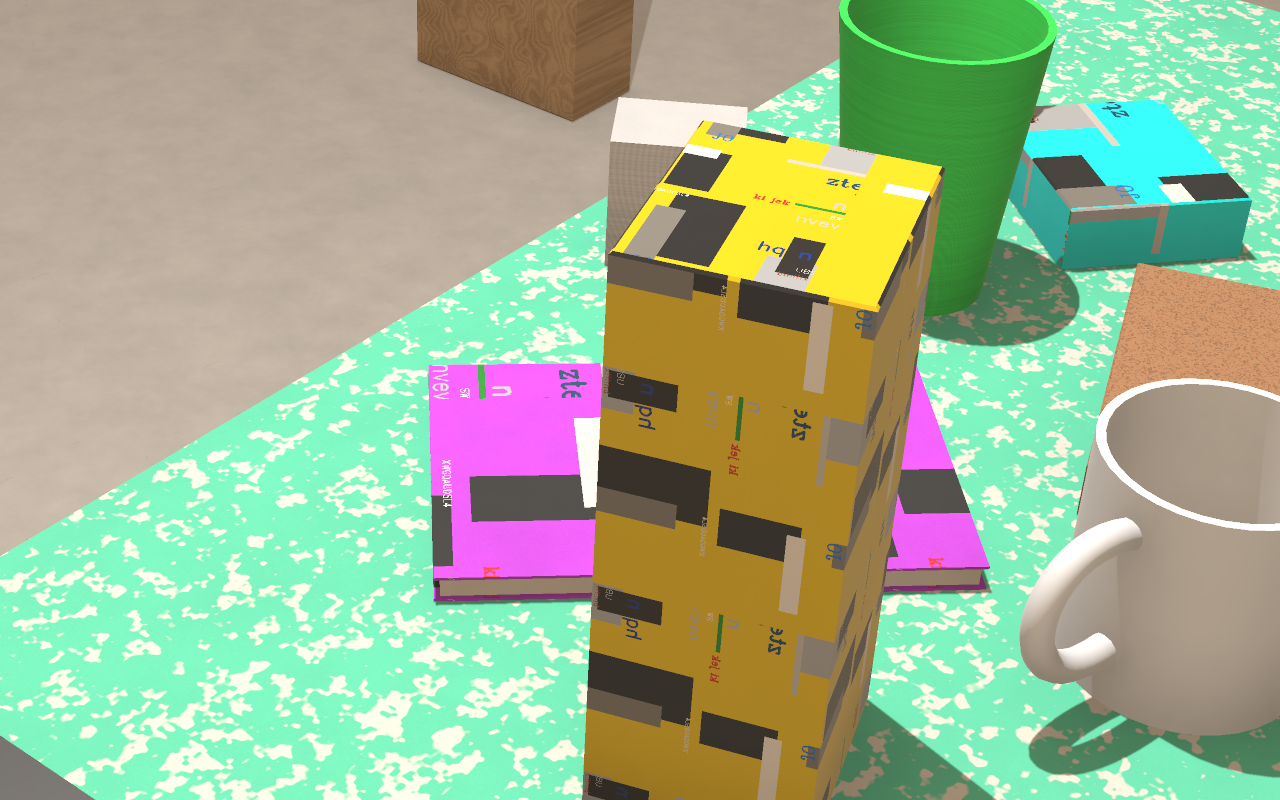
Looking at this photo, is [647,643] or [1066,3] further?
[1066,3]

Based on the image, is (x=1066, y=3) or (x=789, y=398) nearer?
(x=789, y=398)

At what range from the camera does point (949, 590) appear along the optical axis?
0.68 meters

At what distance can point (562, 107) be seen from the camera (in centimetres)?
286.0

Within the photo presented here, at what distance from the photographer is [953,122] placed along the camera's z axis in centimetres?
75.8

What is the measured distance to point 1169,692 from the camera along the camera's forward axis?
622 mm

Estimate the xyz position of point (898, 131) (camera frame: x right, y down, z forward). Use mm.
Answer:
(93, -96, 766)

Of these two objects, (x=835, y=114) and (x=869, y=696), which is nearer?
(x=869, y=696)

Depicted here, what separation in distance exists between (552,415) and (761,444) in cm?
23.3

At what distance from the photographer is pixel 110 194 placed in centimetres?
264.1

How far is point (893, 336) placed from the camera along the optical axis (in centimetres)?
51.0

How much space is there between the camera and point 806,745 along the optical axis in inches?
21.72

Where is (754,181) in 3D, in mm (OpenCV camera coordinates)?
(28, -53, 522)

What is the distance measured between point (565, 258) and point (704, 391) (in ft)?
1.12

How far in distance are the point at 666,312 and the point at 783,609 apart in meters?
0.09

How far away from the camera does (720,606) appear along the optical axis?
536mm

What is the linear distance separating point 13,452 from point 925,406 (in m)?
1.62
